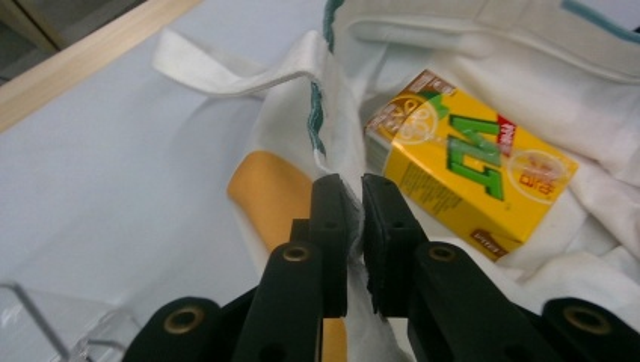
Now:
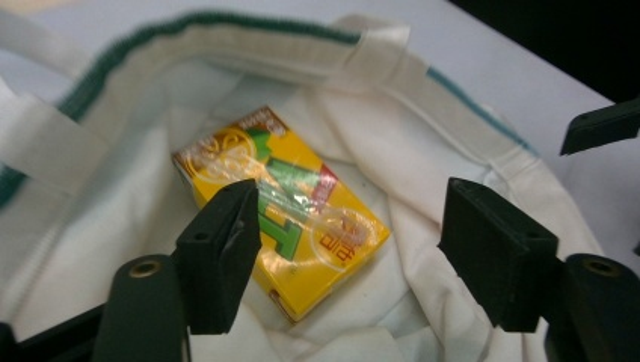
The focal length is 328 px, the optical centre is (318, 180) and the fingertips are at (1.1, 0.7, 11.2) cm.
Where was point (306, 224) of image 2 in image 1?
[501, 168]
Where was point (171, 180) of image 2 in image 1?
[365, 152]
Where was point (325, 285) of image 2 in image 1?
[538, 217]
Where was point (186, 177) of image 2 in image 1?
[382, 143]
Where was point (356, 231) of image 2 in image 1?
[548, 168]
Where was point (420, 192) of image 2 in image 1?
[574, 135]
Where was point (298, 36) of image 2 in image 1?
out of view
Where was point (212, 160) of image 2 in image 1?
[401, 124]
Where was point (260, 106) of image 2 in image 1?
[421, 70]
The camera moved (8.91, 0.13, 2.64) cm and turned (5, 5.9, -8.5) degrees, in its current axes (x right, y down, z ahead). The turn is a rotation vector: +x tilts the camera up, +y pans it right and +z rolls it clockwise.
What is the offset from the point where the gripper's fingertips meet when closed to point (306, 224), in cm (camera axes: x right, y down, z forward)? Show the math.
Match in image 1: (501, 168)
Lens distortion: small
Without the rotation = (501, 168) rotated by (-5, -5.9, 8.5) degrees = (457, 220)
Parallax in x = 457 − 306 = 151 px
Pixels from centre = 457 − 318 = 139 px
Depth = (focal length × move right − pixels from centre × move ahead) / parallax = (328 × 8.91 − 139 × 2.64) / 151 = (2922.48 − 366.96) / 151 = 2555.52 / 151 = 16.9 cm
Right of the camera = (x − centre x) × depth / focal length = (306 − 318) × 16.9 / 328 = -0.6 cm
Down from the camera = (y − centre y) × depth / focal length = (224 − 180) × 16.9 / 328 = 2.3 cm
From the fingertips = (right, down, depth) − fingertips = (-0.6, 2.3, 16.9) − (1.1, 0.7, 11.2) = (-1.7, 1.6, 5.7) cm
Between the fingers? no
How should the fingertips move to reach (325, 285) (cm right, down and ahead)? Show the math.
Match in image 1: (538, 217)
Lens distortion: small
Without the rotation = (538, 217) rotated by (-5, -5.9, 8.5) degrees = (486, 272)
Parallax in x = 486 − 325 = 161 px
Pixels from centre = 486 − 318 = 168 px
Depth = (focal length × move right − pixels from centre × move ahead) / parallax = (328 × 8.91 − 168 × 2.64) / 161 = (2922.48 − 443.52) / 161 = 2478.96 / 161 = 15.4 cm
Right of the camera = (x − centre x) × depth / focal length = (325 − 318) × 15.4 / 328 = 0.3 cm
Down from the camera = (y − centre y) × depth / focal length = (285 − 180) × 15.4 / 328 = 4.9 cm
From the fingertips = (right, down, depth) − fingertips = (0.3, 4.9, 15.4) − (1.1, 0.7, 11.2) = (-0.8, 4.2, 4.2) cm
Between the fingers? no
